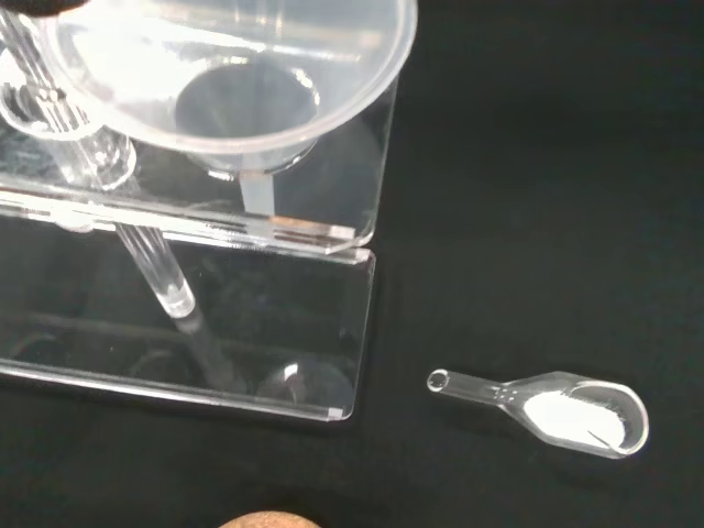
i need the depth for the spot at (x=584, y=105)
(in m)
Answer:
approx. 0.430 metres
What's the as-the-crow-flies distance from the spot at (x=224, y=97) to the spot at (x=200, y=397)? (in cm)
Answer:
approx. 19.5 centimetres
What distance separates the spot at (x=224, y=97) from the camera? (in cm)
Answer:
approx. 19.0 centimetres
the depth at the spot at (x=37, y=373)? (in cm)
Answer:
approx. 34.6 centimetres
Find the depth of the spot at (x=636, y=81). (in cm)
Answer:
approx. 43.9 centimetres
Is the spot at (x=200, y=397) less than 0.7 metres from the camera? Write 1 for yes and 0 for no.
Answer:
1
